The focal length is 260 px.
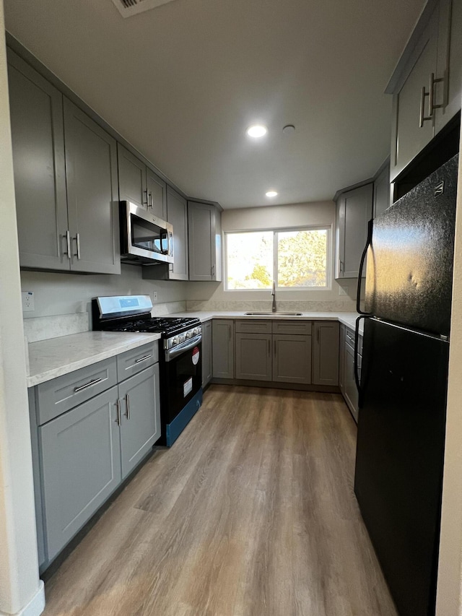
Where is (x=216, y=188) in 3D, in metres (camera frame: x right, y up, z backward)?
(-0.16, 1.40, -2.99)

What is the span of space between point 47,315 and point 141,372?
0.74 m

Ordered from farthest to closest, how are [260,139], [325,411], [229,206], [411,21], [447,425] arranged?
1. [229,206]
2. [325,411]
3. [260,139]
4. [411,21]
5. [447,425]

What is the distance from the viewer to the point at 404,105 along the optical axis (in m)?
1.39

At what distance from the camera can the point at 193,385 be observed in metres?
2.49

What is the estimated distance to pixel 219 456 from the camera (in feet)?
6.25

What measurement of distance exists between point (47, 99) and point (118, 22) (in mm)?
578

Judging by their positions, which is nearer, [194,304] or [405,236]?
[405,236]

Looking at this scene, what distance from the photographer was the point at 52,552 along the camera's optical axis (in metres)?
1.07

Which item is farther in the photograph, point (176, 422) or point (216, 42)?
point (176, 422)

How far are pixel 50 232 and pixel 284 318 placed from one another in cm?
238

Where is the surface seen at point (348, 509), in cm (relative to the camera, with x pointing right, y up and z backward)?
(66, -114, -144)

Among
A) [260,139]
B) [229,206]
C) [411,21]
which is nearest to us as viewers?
[411,21]

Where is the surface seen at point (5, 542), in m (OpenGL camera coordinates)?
(-0.78, -0.81, -0.88)

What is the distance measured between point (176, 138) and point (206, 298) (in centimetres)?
226

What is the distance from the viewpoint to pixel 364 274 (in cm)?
309

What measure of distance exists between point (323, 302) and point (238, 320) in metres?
1.25

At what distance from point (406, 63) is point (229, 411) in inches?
111

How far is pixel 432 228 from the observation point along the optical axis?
2.57ft

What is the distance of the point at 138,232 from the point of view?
218 centimetres

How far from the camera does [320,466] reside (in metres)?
1.79

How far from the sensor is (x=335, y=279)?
3.47 meters
